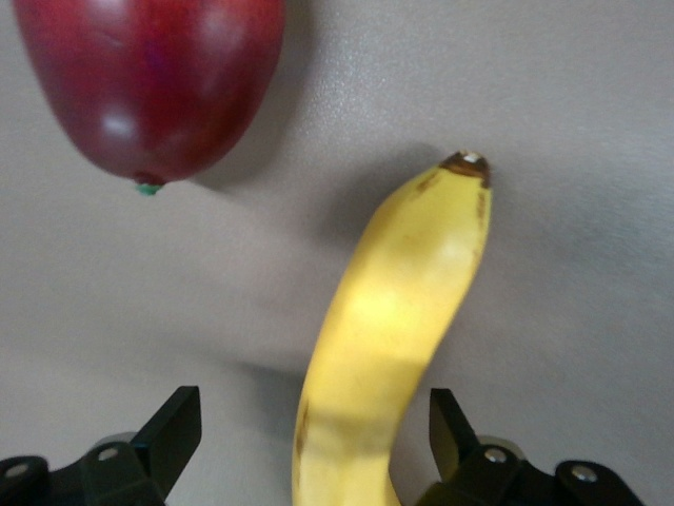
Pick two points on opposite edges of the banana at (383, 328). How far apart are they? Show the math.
Physical size ≈ 3.6 cm
Endpoints: (328, 310), (436, 346)
Size in the image = √((436 − 328)² + (346 − 310)²) = 114 px
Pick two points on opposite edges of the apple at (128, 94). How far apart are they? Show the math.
Physical size ≈ 5.6 cm
Endpoints: (44, 94), (264, 94)
Size in the image = 264 − 44 = 220 px
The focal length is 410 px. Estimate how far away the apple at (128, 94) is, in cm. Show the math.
Distance = focal length × physical size ÷ size in the image = 410 × 5.6 ÷ 220 = 10.4 cm
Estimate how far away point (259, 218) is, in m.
0.15
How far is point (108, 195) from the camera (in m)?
0.16
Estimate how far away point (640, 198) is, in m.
0.13
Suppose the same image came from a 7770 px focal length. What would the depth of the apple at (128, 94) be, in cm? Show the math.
Distance = focal length × physical size ÷ size in the image = 7770 × 5.6 ÷ 220 = 197.8 cm
